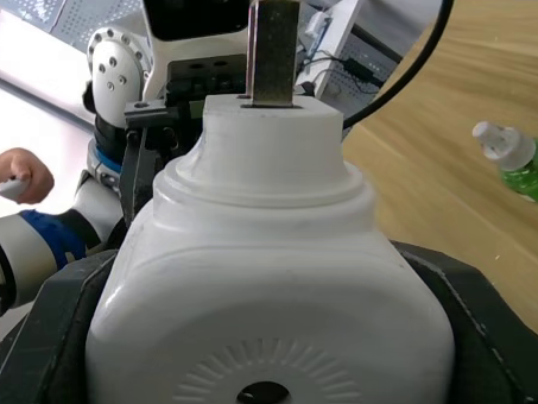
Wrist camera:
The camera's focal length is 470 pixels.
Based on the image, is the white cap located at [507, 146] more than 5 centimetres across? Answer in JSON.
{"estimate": false}

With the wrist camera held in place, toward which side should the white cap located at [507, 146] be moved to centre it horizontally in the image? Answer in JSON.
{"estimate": "left"}

